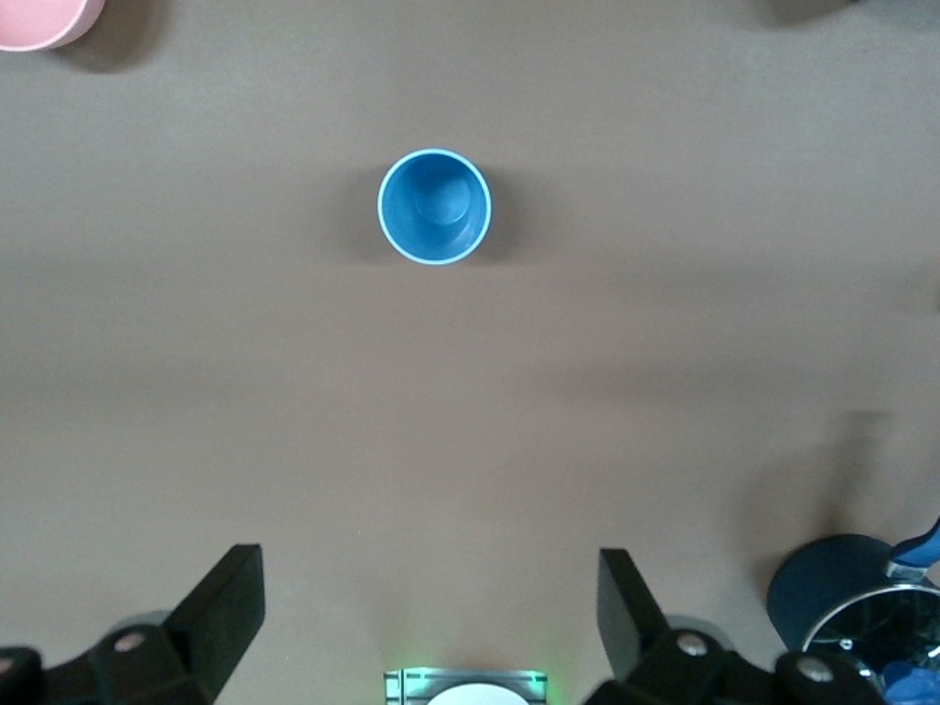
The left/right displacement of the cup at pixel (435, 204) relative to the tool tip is 1.9 cm left.
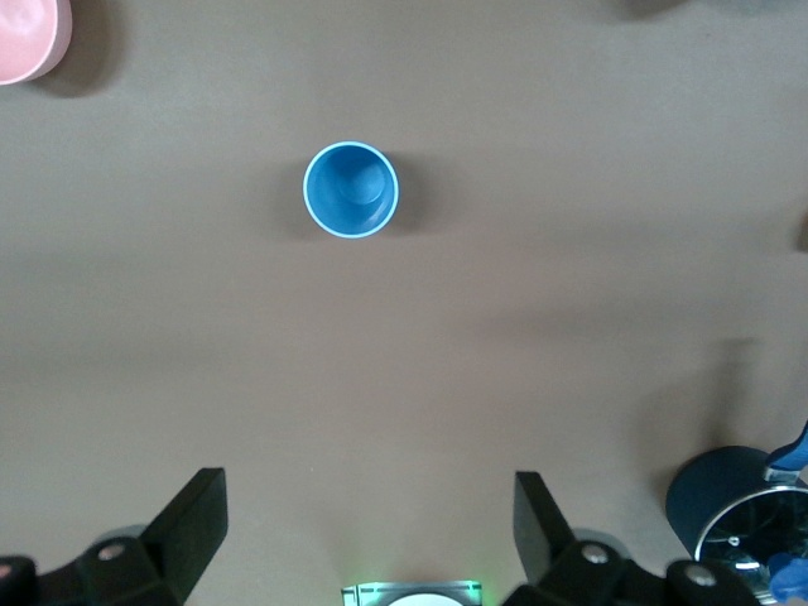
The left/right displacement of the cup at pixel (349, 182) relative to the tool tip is 4.5 cm left.
